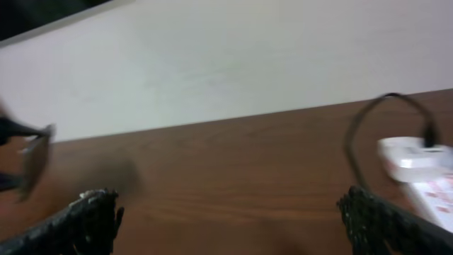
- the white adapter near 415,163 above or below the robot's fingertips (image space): above
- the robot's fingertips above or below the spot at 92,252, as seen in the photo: above
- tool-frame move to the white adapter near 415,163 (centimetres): right by 24, then down by 9, then forward by 17
